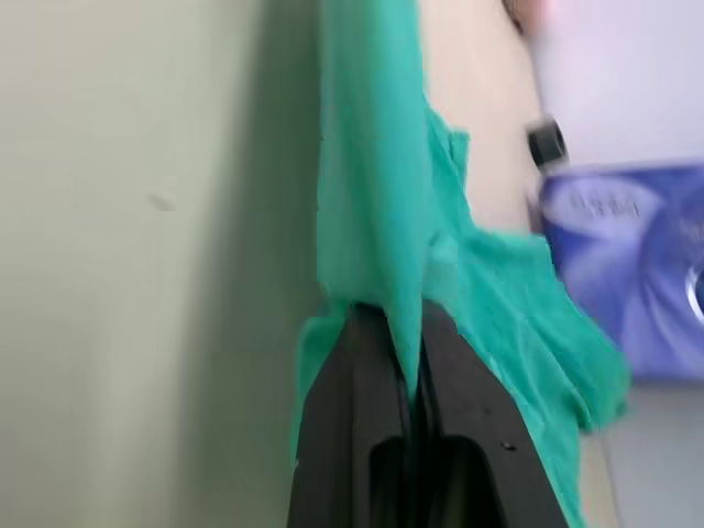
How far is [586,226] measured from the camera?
461 millimetres

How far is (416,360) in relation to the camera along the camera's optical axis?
6.8 cm

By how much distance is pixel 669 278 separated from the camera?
42.5cm

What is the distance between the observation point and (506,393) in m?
0.065

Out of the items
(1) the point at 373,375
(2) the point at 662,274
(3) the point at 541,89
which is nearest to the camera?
(1) the point at 373,375

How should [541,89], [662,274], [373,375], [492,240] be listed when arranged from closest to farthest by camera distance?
[373,375] < [492,240] < [662,274] < [541,89]

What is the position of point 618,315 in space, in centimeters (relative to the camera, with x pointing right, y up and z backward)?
(26.4, -5.0, -42.3)

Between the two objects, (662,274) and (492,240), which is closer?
(492,240)

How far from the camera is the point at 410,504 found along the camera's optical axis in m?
0.063

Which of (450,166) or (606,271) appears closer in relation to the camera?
(450,166)

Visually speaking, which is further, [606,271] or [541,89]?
[541,89]

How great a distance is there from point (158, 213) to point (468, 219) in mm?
155

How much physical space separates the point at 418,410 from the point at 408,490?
0.011 meters

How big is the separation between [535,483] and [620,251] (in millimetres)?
467

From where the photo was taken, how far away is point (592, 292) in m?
0.437

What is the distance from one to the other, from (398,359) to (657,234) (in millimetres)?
487

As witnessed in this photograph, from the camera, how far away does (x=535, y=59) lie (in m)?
0.724

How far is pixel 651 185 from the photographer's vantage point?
46.2 centimetres

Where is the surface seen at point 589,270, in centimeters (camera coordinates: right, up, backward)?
(24.6, -0.6, -44.5)

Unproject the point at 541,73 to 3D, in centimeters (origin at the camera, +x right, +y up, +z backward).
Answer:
(31.8, 31.5, -71.4)

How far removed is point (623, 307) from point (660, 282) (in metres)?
0.045

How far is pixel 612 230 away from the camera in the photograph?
454 mm

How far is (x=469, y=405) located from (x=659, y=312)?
1.488ft
